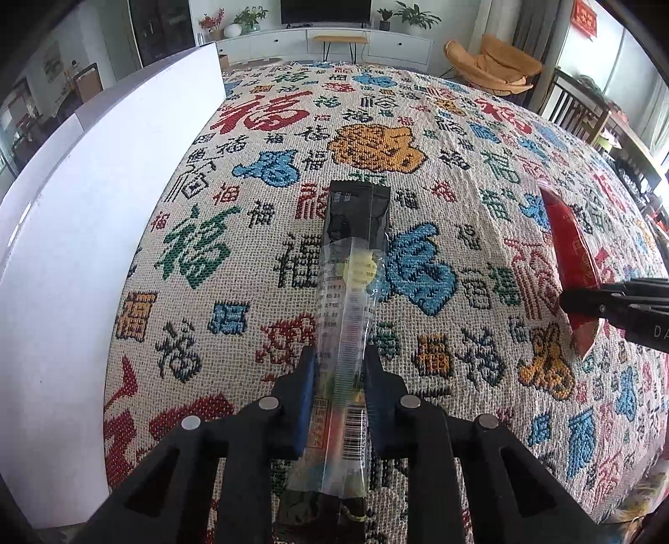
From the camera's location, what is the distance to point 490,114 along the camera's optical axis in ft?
0.976

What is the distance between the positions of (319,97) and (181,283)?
28.2 cm

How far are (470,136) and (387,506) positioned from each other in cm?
35.5

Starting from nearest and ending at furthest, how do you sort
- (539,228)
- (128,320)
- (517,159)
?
(128,320) < (539,228) < (517,159)

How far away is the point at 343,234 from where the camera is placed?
0.468 ft

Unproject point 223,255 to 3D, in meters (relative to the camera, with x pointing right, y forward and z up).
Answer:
(-0.074, 0.154, 0.021)

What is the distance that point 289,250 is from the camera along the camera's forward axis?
15.8 centimetres

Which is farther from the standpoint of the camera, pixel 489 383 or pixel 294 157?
pixel 294 157

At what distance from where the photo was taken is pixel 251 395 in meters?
0.118

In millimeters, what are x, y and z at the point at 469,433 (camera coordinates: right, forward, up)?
(41, 64, -45)

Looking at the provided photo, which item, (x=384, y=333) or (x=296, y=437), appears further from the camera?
(x=384, y=333)

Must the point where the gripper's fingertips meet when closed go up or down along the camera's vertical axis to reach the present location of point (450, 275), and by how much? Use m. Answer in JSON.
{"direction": "up", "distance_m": 0.043}

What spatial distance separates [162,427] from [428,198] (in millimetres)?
238

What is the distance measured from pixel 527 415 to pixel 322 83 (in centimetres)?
44.1

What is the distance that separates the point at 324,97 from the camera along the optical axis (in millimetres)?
268

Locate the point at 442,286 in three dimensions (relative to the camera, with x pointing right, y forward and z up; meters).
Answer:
(0.064, 0.149, 0.001)

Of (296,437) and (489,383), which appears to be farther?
(489,383)

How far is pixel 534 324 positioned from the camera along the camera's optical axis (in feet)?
0.452

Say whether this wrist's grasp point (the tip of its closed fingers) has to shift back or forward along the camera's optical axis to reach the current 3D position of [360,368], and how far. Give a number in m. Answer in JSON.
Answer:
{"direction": "back", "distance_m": 0.021}

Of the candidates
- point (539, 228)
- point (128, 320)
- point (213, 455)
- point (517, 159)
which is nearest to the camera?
point (213, 455)

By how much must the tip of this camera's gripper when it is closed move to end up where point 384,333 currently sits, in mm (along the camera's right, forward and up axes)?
(25, 5, 10)

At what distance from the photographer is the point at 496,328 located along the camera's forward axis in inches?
5.39

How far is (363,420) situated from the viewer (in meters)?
0.098

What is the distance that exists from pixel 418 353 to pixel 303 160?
0.575 feet

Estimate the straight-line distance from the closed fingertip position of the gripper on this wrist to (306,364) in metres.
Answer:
0.035

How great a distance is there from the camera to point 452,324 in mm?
138

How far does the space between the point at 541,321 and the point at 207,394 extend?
0.216 metres
